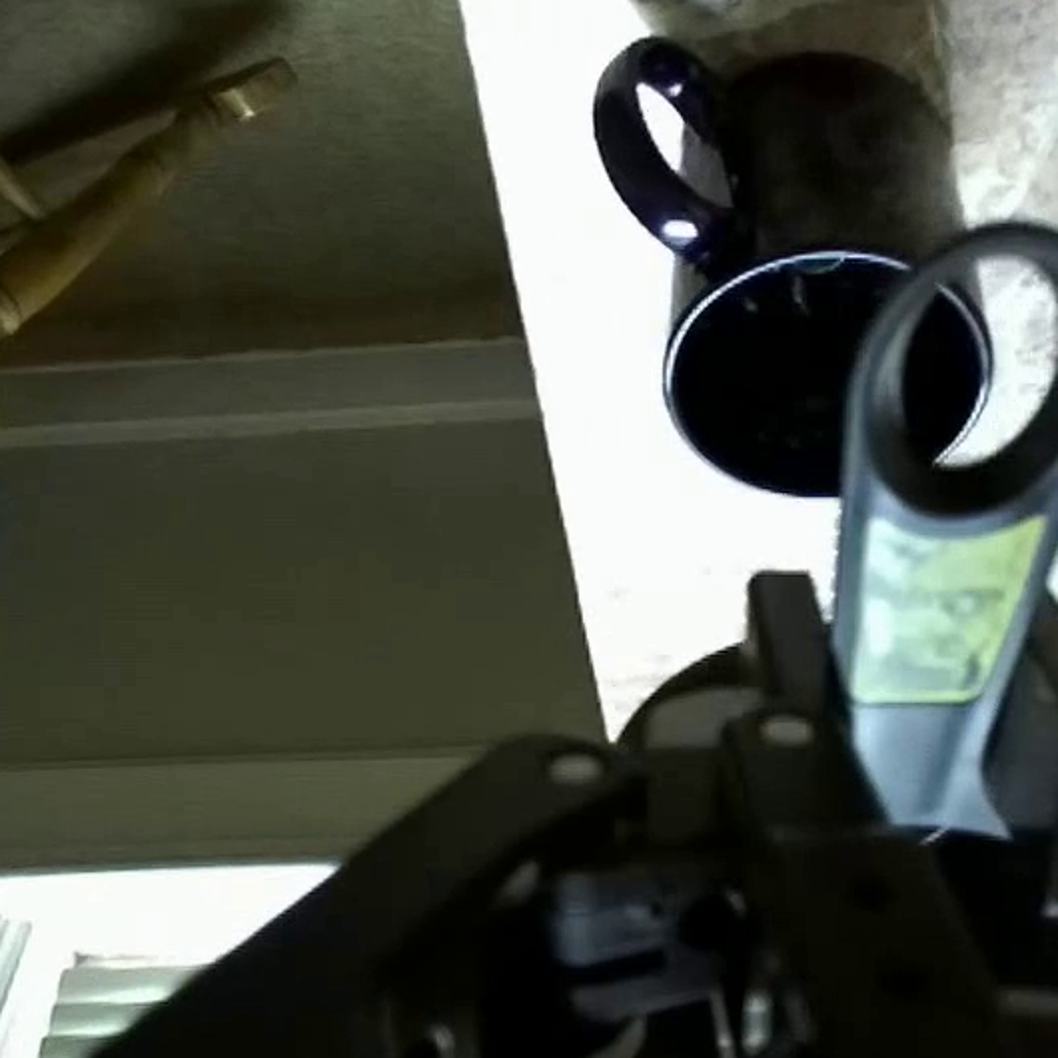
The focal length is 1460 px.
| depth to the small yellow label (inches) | 5.4 |
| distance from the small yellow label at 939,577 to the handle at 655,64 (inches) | 11.1 |
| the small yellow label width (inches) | 0.6 |
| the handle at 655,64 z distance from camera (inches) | 15.3 |
